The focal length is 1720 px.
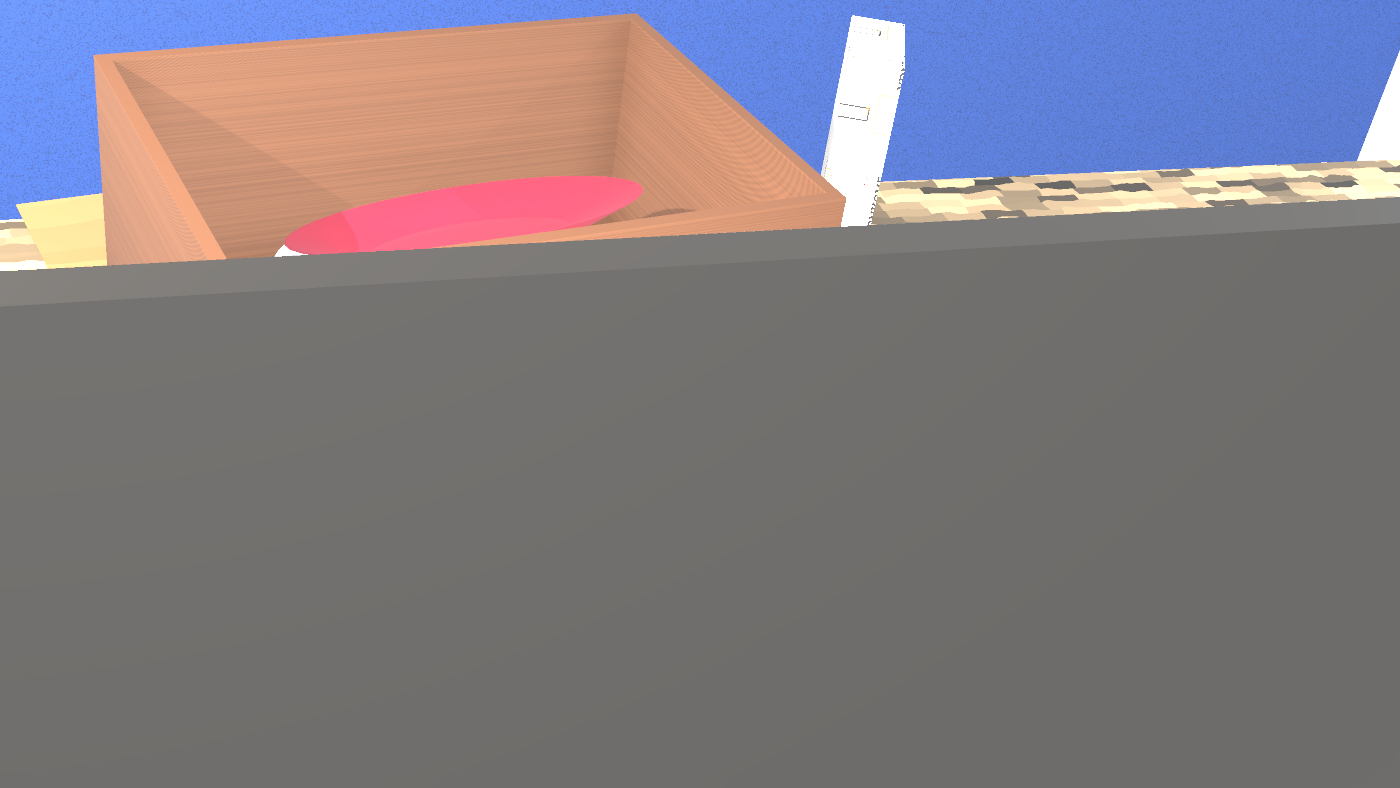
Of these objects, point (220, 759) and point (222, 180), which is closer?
point (220, 759)

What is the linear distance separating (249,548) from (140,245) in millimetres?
575

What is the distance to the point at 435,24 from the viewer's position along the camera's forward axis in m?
1.62

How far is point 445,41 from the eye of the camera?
4.054ft

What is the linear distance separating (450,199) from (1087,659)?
0.66 meters

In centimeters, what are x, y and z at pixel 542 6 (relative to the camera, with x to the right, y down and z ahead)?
(-15.0, -36.9, 164.4)

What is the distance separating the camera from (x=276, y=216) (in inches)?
49.15

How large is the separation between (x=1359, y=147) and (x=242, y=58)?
4.814 ft

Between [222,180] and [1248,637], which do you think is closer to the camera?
[1248,637]

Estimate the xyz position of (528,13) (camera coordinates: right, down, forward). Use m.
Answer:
(-0.163, -0.363, 1.644)

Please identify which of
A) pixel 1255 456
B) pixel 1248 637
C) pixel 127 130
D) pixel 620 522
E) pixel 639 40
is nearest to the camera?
pixel 620 522

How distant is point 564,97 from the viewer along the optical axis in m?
1.31

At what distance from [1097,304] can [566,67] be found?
0.73 meters

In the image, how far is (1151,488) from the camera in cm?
72.2

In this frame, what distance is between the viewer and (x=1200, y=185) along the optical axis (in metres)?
1.60

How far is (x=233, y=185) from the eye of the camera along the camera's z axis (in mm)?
1218

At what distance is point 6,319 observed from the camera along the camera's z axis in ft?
1.65
